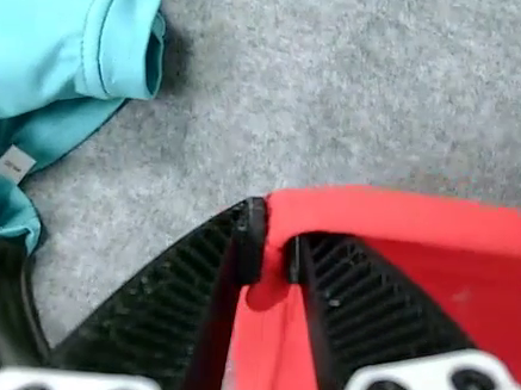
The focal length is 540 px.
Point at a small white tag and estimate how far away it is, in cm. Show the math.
Location: (14, 163)
Opposite edges: (4, 175), (24, 153)
Size in the image = √((24 − 4)² + (175 − 153)²) = 30 px
Actual size ≈ 1.3 cm
Depth = focal length × actual size / size in the image = 540 × 1.3 / 30 = 23.4 cm
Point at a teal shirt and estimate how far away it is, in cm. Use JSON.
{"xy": [47, 35], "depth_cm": 22.7}
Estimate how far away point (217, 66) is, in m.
0.28
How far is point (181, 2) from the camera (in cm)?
29.2
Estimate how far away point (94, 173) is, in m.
0.27
